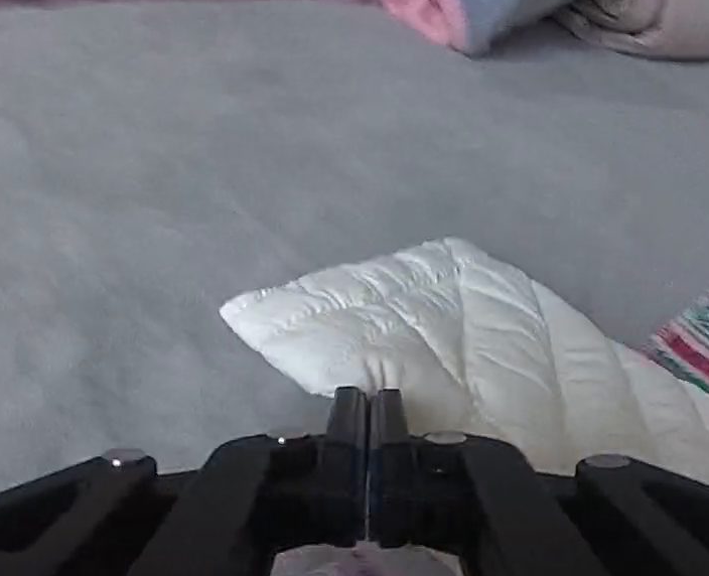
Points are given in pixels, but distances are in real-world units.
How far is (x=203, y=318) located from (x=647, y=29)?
2.060 ft

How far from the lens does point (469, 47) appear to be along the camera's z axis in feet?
1.73

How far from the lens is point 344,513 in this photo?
0.10 meters

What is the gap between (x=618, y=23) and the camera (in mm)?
684

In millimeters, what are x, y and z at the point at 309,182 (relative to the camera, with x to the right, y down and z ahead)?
(-19, -45, 316)

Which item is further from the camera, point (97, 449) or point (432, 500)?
point (97, 449)

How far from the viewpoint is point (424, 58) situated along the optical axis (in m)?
0.50

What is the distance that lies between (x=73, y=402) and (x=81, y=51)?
0.23 m

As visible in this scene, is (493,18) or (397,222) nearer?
(397,222)

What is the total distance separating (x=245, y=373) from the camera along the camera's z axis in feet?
0.71

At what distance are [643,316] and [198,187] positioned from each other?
0.628 ft

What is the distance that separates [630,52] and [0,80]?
0.62 m

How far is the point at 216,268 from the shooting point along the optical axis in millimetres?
252

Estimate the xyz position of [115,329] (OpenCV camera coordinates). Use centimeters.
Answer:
(-7.0, 1.3, 21.3)

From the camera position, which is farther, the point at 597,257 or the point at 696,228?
the point at 696,228

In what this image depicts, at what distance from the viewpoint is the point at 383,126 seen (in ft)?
1.26

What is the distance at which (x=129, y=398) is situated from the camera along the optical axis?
0.19 m

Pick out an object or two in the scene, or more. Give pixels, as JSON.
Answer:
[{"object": "coat", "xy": [434, 322]}]
